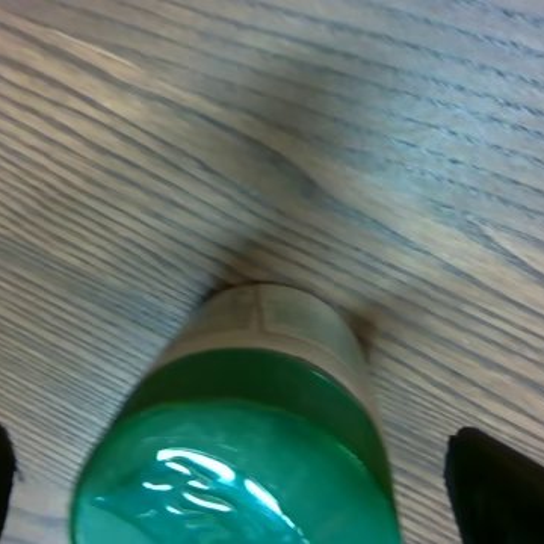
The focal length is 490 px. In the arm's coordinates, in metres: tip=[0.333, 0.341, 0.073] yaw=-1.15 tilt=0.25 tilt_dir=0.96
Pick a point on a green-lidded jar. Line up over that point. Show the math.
Green-lidded jar: at (239, 460)
Where the gripper would land: (231, 450)
Gap right in the image ≈ 0.002 m
Gap up in the image ≈ 0.005 m (as if seen from straight overhead; perspective puts the point's pixel below the landing spot)
Image right, in the arm's axes = (cos(yaw), sin(yaw)) = (cos(-1.15), sin(-1.15)) = (0.408, -0.913)
Image up, in the arm's axes = (-sin(yaw), cos(yaw)) = (0.913, 0.408)
Move = gap right × image right + gap up × image up = 0.002 × (0.408, -0.913) + 0.005 × (0.913, 0.408) = (0.005, 0.000) m
New position = tip + move = (0.333, 0.341) + (0.005, 0.000) = (0.338, 0.341) m
Distance to move = √(0.005² + 0.000²) = 0.005 m
Lined up to begin with (within 0.02 m)? 0.005 < 0.02, so yes
